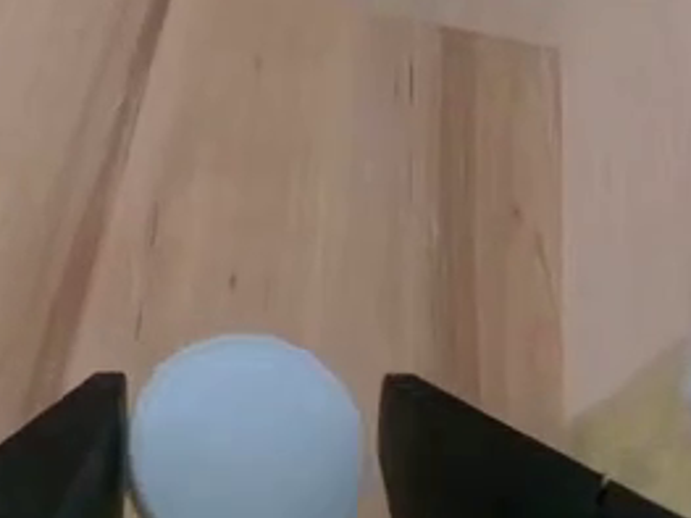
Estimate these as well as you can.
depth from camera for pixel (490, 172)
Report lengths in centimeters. 19.2 cm
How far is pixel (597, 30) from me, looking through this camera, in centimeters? 21.8 cm
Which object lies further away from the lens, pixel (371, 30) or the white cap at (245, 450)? pixel (371, 30)
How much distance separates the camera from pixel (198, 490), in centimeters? 8.7 cm
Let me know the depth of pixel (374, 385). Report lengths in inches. 6.5 in
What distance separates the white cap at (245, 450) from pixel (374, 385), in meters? 0.076 m
